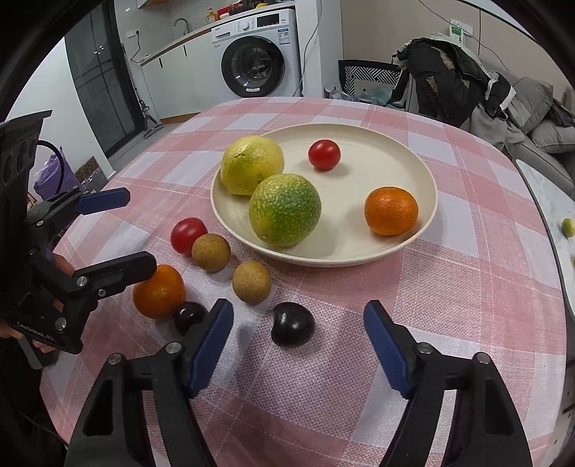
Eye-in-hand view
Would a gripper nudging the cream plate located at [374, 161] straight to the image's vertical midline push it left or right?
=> Left
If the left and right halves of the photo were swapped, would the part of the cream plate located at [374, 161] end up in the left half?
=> Yes
